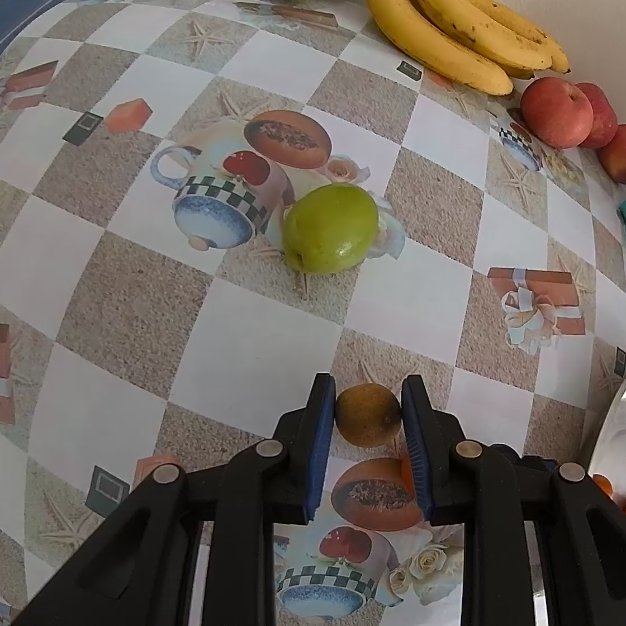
In reality, the green apple at pixel <331, 226> is 0.043 m wide.
The distance from the camera to the small brown fruit at pixel <369, 412> is 0.111 m.
The z-distance from the camera to the green apple at pixel <331, 226> is 0.140 m.
